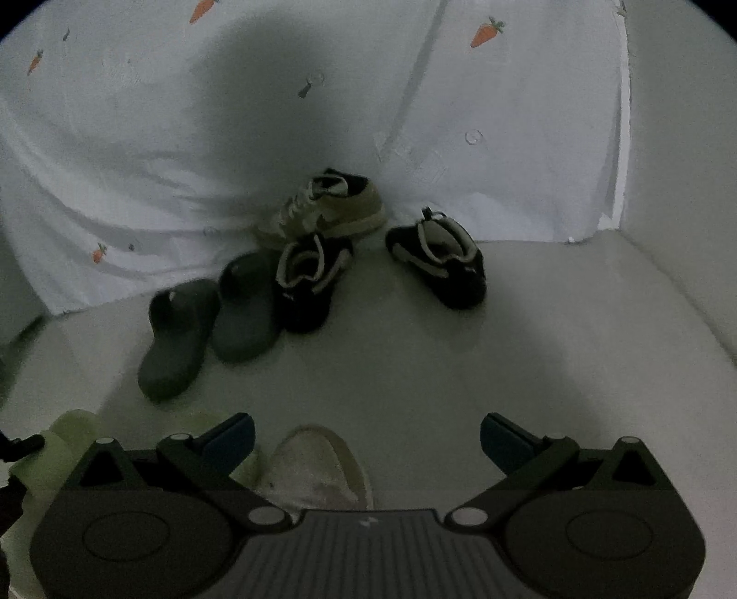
What's the distance to the grey slippers seen at (202, 323) from the camera position? [mm] No need to be exact. Say it as you would aloud.
four hundred sixty-eight millimetres
Please compute the straight-line distance between the grey slippers seen at (202, 323) and the spot at (564, 331). [mm] No need to be exact. Say it as you would aloud.
four hundred ninety-five millimetres
What depth would a depth sensor at the camera report for the spot at (265, 162)? [mm] No need to be exact. Say it as you would aloud.
five hundred sixteen millimetres
From where this photo was taken, how far away is the spot at (186, 311)? [mm] No need to be exact. Say it as you would aloud.
four hundred seventy-four millimetres
